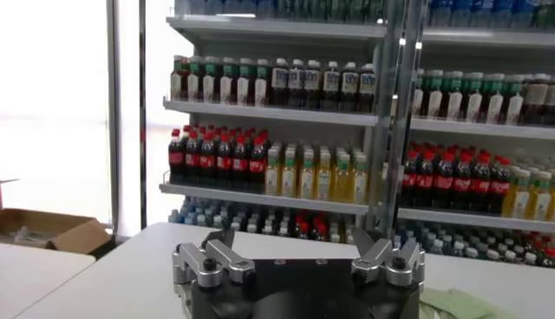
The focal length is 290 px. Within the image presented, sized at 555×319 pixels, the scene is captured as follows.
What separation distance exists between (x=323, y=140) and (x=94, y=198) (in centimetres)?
166.1

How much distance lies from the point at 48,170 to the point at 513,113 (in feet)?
8.853

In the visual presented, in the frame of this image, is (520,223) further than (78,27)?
No

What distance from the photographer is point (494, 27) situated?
1.118 metres

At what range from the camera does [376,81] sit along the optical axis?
3.741 feet

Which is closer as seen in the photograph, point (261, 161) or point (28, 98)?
point (261, 161)

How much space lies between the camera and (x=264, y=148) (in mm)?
1207

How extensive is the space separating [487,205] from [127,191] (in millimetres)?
2053

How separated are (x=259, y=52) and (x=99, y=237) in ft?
5.316

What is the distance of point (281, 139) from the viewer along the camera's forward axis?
1.502 meters

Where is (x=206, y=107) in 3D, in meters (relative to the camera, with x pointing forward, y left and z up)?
(1.173, 0.290, 0.230)

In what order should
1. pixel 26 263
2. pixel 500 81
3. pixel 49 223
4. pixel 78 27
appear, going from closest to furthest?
1. pixel 26 263
2. pixel 500 81
3. pixel 78 27
4. pixel 49 223

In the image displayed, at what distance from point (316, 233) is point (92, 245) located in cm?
154.7

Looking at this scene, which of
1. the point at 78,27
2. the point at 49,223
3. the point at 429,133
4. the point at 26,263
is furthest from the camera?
the point at 49,223

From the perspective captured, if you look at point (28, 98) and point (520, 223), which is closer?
point (520, 223)

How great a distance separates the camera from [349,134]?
1478 millimetres

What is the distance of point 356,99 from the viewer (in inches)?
45.94

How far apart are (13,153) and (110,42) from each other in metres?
1.101

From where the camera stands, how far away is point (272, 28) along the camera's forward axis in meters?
1.142

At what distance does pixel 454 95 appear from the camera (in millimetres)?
1102

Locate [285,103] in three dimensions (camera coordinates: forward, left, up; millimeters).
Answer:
(1190, -34, 251)

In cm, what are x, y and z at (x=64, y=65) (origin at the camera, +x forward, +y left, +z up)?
(185.3, 139.3, 64.4)

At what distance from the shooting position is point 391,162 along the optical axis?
1.015 metres
